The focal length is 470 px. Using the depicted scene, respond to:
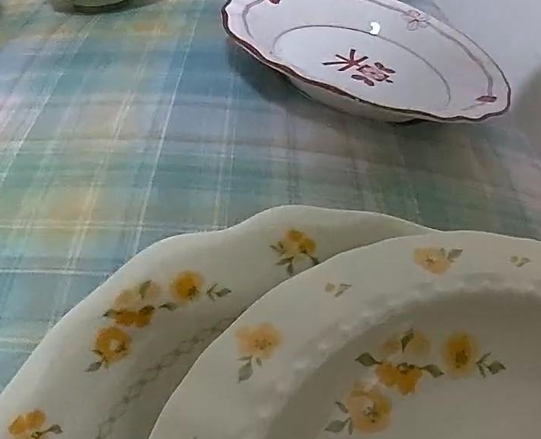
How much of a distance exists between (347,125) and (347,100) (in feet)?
0.075

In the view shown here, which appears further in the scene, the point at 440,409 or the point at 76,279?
the point at 76,279

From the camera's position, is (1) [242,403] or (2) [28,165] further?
(2) [28,165]

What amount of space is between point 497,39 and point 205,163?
549 mm

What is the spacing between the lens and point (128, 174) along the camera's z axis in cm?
20.4

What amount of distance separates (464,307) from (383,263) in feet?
0.087

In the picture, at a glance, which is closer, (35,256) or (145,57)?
(35,256)

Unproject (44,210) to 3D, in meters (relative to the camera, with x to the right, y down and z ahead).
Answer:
(-0.095, -0.008, 0.185)

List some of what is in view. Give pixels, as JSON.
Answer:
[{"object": "larger scalloped yellow-flower plate", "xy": [105, 364]}]

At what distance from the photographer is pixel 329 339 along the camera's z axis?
0.373 feet

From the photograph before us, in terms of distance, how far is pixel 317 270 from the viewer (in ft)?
0.426

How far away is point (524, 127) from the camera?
674mm

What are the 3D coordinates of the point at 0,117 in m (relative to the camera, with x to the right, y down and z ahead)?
(-0.145, -0.066, 0.227)

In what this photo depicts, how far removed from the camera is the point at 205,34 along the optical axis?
0.303 meters

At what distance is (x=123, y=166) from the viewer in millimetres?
207

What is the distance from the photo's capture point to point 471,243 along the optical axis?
0.453ft

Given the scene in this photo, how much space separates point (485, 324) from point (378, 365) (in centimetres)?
3.6

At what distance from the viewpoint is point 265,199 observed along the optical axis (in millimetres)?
202
